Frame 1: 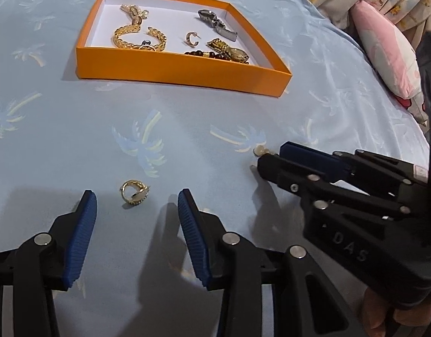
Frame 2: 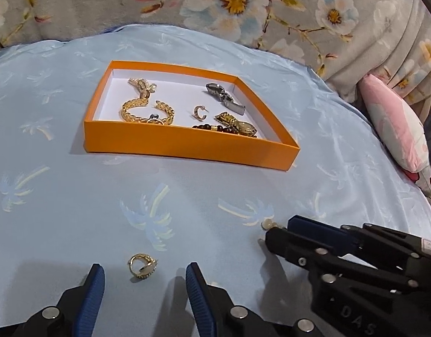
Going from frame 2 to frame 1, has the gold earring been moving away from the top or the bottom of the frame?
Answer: the bottom
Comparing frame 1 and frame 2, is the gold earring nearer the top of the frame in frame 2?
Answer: no
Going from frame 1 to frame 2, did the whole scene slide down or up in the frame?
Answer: down
